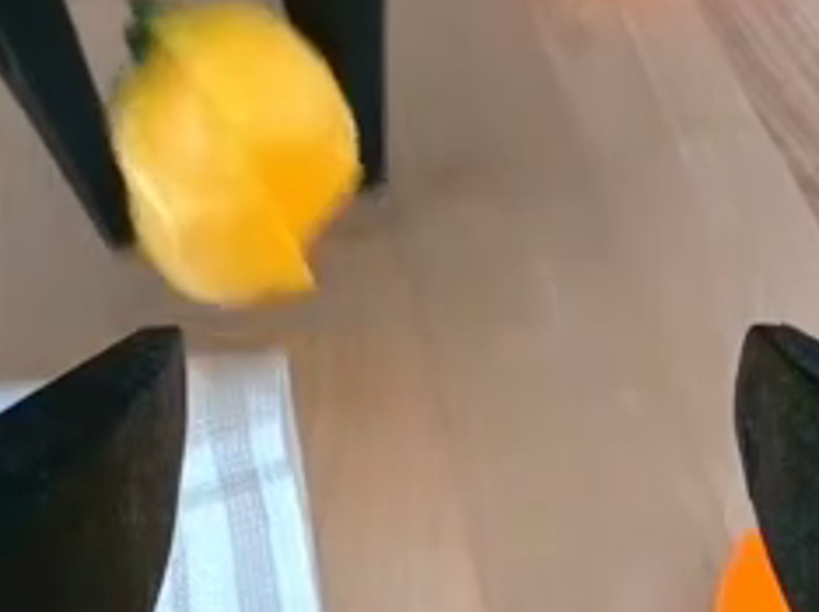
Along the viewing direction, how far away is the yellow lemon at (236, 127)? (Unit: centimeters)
roughly 18.7 cm
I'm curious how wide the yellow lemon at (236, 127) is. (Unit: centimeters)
roughly 4.2 cm
